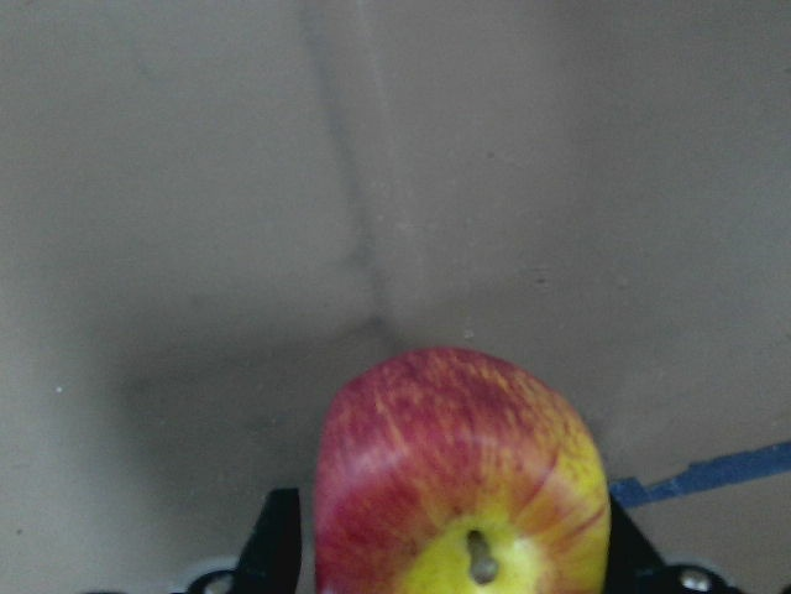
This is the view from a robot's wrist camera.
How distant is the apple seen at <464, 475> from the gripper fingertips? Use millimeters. 59
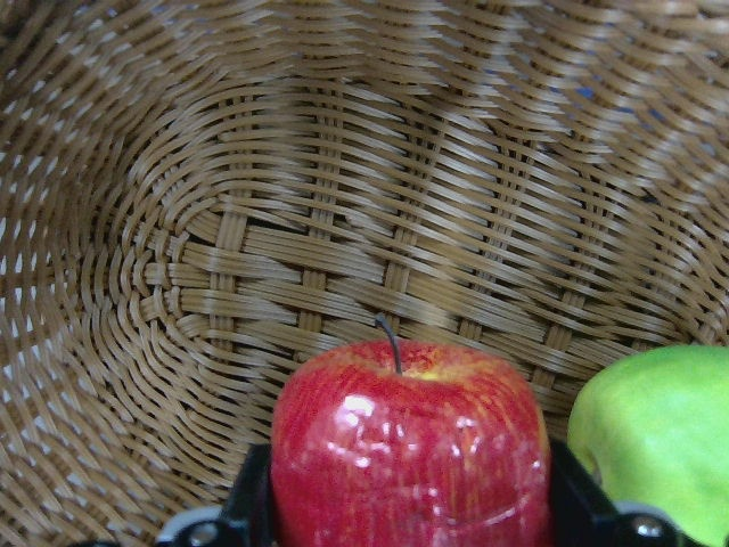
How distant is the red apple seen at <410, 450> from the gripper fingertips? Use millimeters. 47
